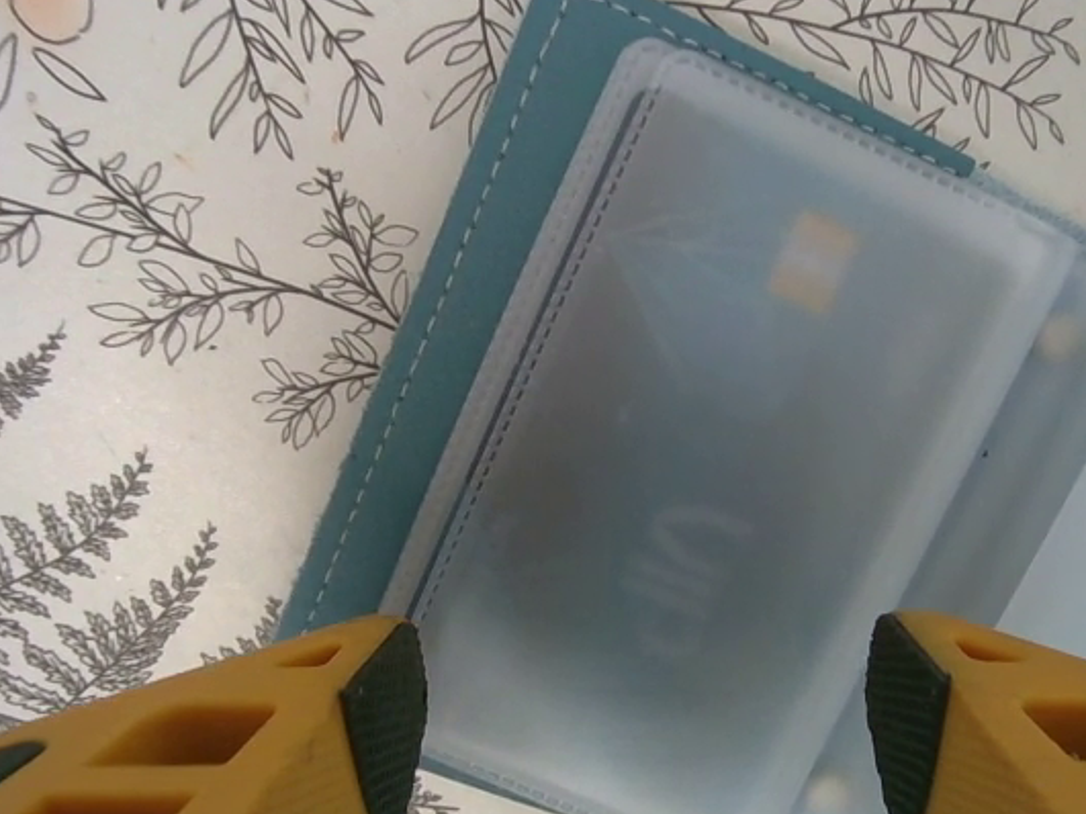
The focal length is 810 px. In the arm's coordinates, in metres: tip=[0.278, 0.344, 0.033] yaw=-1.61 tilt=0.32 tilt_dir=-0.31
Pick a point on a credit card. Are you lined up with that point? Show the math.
Credit card: pixel (722, 465)
Going straight down, the gripper lands at: (638, 606)
Error right in the picture ≈ 0.011 m
Error up in the picture ≈ 0.019 m
Picture right, in the arm's axes = (cos(yaw), sin(yaw)) = (cos(-1.61), sin(-1.61)) = (-0.039, -0.999)
Picture up, in the arm's axes = (-sin(yaw), cos(yaw)) = (0.999, -0.039)
Move = error right × picture right + error up × picture up = 0.011 × (-0.039, -0.999) + 0.019 × (0.999, -0.039) = (0.019, -0.012) m
New position = tip + move = (0.278, 0.344) + (0.019, -0.012) = (0.297, 0.332) m
Length of the move = √(0.019² + (-0.012)²) = 0.022 m
Lined up (within 0.02 m)? 0.022 ≥ 0.02, so no
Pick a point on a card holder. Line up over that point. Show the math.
Card holder: pixel (498, 217)
Going straight down, the gripper lands at: (638, 606)
Error right in the picture ≈ -0.017 m
Error up in the picture ≈ 0.050 m
Picture right, in the arm's axes = (cos(yaw), sin(yaw)) = (cos(-1.61), sin(-1.61)) = (-0.039, -0.999)
Picture up, in the arm's axes = (-sin(yaw), cos(yaw)) = (0.999, -0.039)
Move = error right × picture right + error up × picture up = -0.017 × (-0.039, -0.999) + 0.050 × (0.999, -0.039) = (0.051, 0.015) m
New position = tip + move = (0.278, 0.344) + (0.051, 0.015) = (0.329, 0.359) m
Length of the move = √(0.051² + 0.015²) = 0.053 m
Lined up already (within 0.02 m)? 0.053 ≥ 0.02, so no
